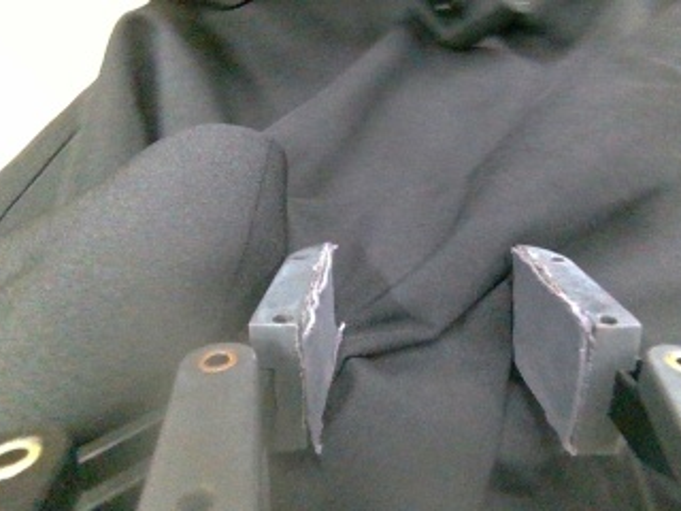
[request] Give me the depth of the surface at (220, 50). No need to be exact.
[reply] ~19 cm
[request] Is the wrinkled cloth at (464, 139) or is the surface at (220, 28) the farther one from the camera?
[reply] The surface at (220, 28)
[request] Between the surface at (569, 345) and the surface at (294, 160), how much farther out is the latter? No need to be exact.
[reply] ~9 cm
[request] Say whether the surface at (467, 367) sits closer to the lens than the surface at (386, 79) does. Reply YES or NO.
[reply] YES
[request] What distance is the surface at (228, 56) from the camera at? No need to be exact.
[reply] ~19 cm
